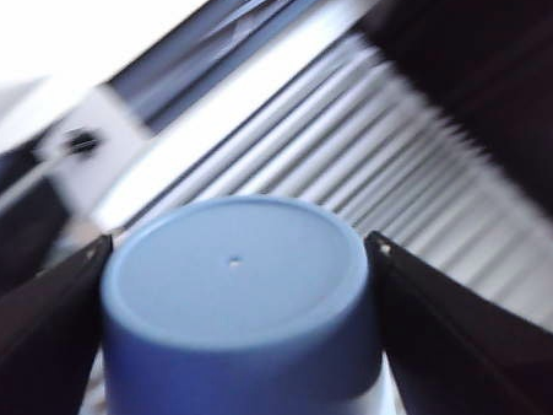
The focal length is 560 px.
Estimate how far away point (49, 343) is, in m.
0.097
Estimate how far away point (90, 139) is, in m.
1.182
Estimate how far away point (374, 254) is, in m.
0.122
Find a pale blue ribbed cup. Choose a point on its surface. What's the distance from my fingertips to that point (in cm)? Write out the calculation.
Where the fingertips would meet: pixel (237, 251), depth ≈ 13.3 cm
Pale blue ribbed cup: pixel (242, 323), depth ≈ 9.8 cm
Forward = object depth - fingertip depth = 9.8 - 13.3 = -3.5 cm
Right of the fingertips ≈ 0.1 cm
Down from the fingertips ≈ 0.6 cm
Straight-line distance = √(forward² + right² + down²) = √((-3.5)² + 0.1² + 0.6²) = 3.6 cm
